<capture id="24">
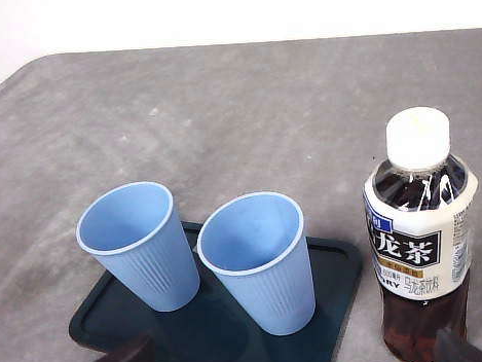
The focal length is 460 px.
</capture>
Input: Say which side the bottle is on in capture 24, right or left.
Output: Right.
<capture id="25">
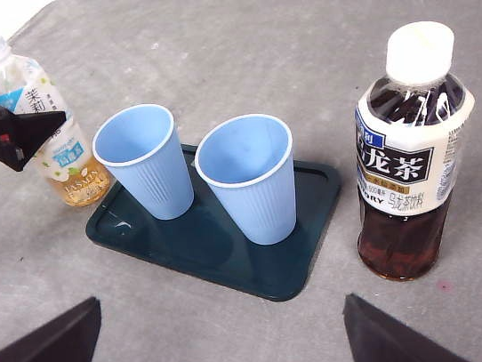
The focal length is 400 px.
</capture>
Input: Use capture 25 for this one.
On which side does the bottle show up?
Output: Right.
